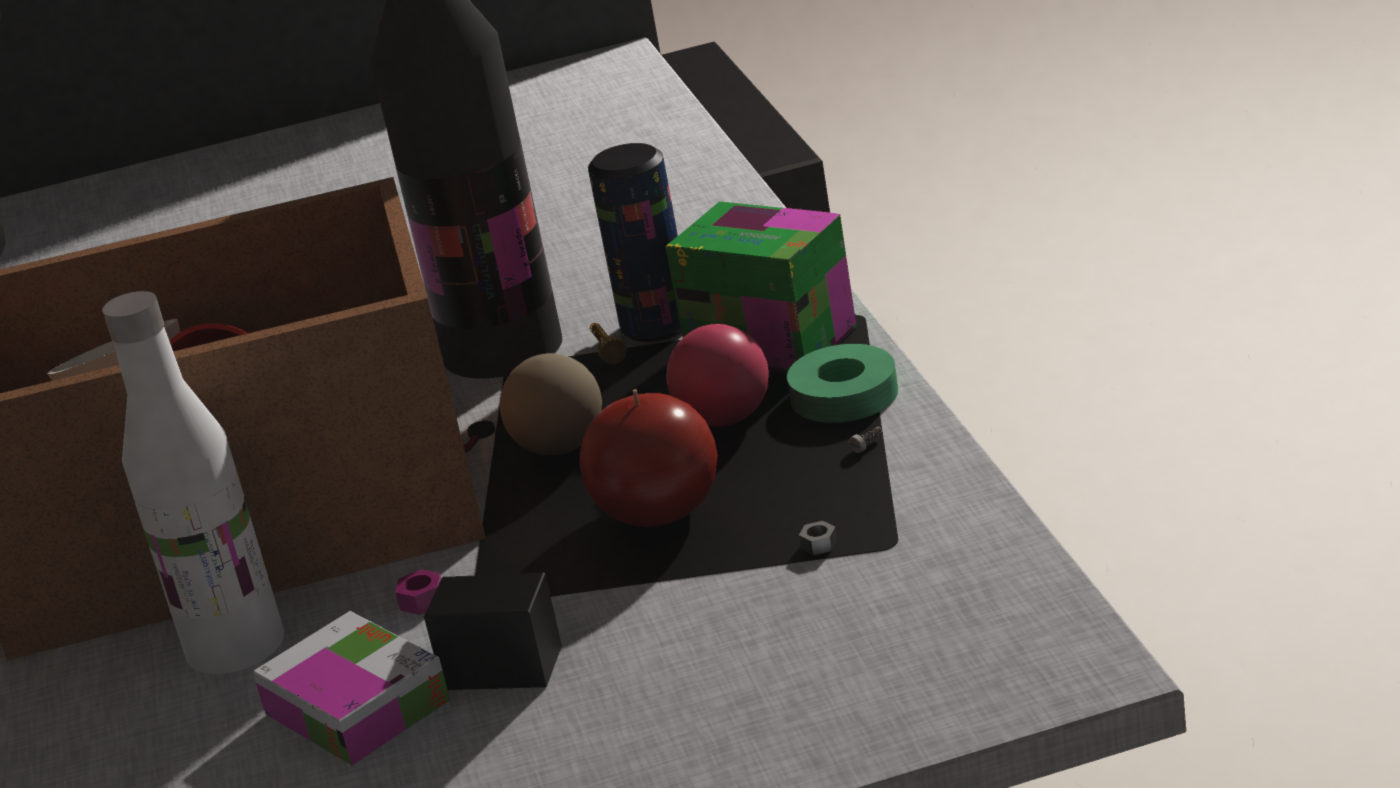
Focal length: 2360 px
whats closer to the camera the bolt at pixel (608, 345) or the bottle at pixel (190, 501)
The bottle.

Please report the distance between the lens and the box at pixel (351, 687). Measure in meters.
Roughly 1.30 m.

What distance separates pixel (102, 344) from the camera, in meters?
Roughly 1.56 m.

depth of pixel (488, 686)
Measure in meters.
Roughly 1.33 m.

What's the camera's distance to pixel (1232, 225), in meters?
Roughly 3.50 m.

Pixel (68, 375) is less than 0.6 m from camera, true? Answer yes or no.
No.

